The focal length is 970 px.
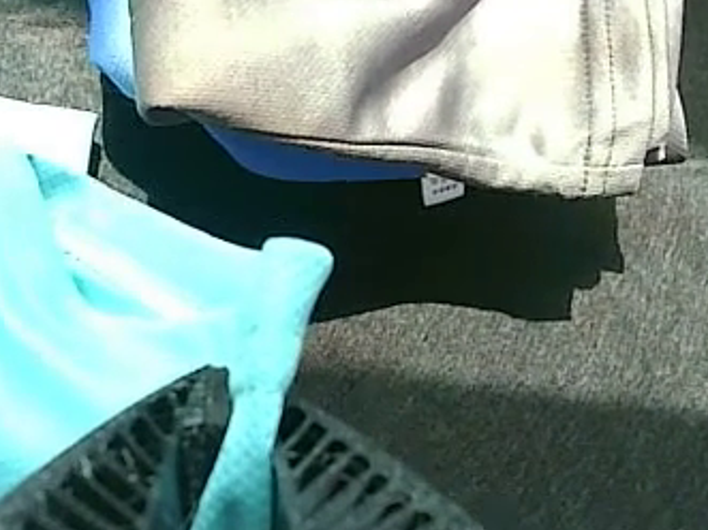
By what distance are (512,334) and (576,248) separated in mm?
41

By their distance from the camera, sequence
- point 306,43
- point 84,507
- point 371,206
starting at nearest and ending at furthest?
1. point 84,507
2. point 306,43
3. point 371,206

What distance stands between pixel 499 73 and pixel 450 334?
3.59 inches

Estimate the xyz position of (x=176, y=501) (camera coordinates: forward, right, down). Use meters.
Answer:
(0.116, -0.021, 0.028)

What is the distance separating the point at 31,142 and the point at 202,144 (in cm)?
5.2

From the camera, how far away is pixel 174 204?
0.292 metres

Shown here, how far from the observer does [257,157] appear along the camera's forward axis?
0.891 feet

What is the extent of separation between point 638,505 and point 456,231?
0.377 feet

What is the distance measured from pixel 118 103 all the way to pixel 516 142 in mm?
119

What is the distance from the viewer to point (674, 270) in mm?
375

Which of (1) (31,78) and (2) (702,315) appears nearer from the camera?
(1) (31,78)

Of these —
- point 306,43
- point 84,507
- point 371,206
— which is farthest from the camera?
point 371,206

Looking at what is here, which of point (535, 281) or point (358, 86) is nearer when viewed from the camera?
point (358, 86)

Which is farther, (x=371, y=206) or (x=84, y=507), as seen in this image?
(x=371, y=206)

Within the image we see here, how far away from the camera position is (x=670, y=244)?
0.376 metres

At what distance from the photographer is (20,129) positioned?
0.273 m

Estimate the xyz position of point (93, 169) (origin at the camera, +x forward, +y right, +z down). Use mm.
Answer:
(282, -77, -28)

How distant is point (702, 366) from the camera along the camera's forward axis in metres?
0.372

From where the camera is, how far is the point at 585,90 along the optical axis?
0.961 ft

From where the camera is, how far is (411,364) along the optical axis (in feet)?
1.059

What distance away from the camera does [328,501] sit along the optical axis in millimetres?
109

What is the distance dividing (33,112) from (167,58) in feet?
0.229

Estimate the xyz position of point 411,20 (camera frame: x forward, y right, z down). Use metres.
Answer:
(0.267, 0.016, -0.067)
